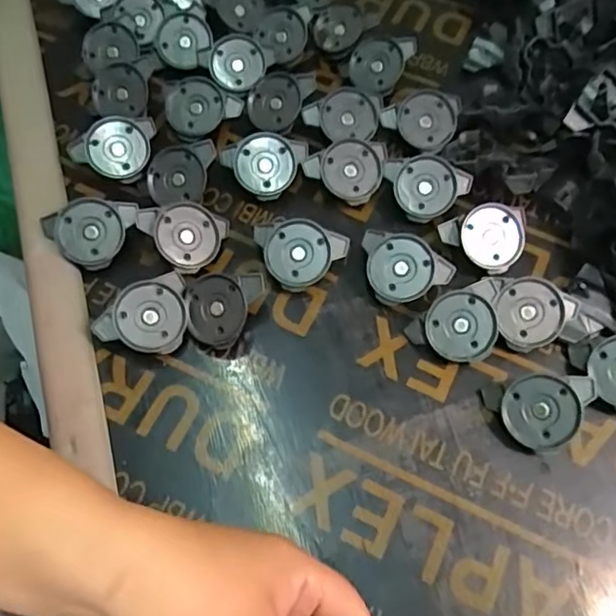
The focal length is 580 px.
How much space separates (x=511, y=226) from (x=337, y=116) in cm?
14.8

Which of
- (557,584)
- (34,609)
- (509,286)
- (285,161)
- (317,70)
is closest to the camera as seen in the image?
(34,609)

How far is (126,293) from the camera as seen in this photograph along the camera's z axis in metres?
0.349

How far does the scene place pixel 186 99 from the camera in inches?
16.68

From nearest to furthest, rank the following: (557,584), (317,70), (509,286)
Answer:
(557,584)
(509,286)
(317,70)

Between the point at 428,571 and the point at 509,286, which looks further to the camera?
the point at 509,286

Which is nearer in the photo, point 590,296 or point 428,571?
point 428,571

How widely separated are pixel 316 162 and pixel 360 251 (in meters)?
0.073

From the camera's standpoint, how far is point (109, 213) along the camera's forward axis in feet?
1.249

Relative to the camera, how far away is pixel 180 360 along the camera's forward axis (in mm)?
360

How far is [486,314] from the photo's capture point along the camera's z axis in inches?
13.95

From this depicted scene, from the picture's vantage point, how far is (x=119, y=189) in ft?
1.358

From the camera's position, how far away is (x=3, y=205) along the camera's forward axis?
101.5 cm

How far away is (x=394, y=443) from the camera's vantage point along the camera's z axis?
343 mm

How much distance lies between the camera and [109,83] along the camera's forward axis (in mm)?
431

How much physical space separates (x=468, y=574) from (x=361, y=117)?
31.0 centimetres

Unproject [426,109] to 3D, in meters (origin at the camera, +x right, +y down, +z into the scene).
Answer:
(0.086, -0.145, 0.424)

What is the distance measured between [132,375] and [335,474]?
13.7 centimetres

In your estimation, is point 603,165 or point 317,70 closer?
point 603,165

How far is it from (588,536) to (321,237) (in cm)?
23.3

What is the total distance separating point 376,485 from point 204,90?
0.981ft

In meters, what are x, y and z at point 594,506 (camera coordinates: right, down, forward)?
(0.163, 0.113, 0.330)

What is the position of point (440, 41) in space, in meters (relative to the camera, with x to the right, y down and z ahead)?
(0.109, -0.219, 0.478)
